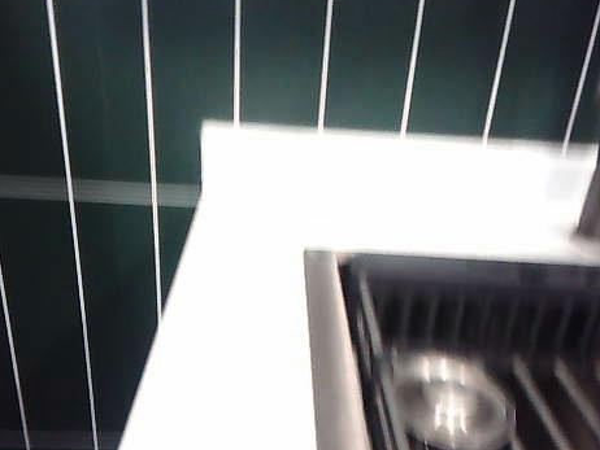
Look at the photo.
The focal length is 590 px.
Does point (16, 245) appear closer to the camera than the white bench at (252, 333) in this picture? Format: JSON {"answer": false}
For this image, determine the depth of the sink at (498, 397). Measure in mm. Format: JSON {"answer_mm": 391}
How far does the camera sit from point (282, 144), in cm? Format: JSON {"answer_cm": 54.6}
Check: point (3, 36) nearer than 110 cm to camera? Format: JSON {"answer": true}
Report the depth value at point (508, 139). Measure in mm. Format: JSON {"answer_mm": 558}
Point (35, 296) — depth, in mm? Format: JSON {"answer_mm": 600}
